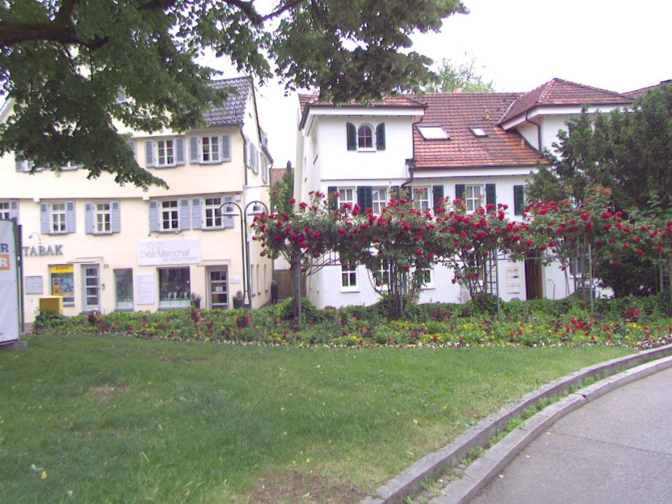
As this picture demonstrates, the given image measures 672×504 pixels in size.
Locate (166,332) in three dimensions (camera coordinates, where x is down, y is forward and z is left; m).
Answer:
(1.53, 10.37, 3.33)

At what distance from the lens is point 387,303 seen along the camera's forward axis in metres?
12.4

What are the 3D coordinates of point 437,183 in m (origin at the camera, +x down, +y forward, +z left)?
(-2.59, 22.21, -3.89)

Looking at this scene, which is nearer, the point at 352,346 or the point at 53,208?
the point at 352,346

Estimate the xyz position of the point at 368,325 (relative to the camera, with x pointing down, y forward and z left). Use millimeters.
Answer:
(1390, 10895, -615)

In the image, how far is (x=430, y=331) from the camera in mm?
10311

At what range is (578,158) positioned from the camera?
15.2 meters

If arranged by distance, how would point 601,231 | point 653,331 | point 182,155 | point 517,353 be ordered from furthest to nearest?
point 182,155, point 601,231, point 653,331, point 517,353

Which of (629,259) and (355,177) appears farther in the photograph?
(355,177)

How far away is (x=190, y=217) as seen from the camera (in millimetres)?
21379

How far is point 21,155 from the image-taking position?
11.1 metres

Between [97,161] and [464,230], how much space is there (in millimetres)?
7690

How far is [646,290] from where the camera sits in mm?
15254

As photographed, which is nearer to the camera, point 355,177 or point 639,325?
point 639,325

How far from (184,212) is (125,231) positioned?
8.67 ft

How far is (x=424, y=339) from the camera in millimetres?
9295

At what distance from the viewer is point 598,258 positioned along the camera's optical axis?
51.2 feet

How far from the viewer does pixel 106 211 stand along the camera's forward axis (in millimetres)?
21414

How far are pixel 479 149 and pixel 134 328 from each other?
17.7 m

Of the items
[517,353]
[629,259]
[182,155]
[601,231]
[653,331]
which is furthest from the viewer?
[182,155]

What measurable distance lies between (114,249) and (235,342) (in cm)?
1425

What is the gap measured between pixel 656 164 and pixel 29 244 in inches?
861

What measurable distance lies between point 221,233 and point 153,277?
3315 mm
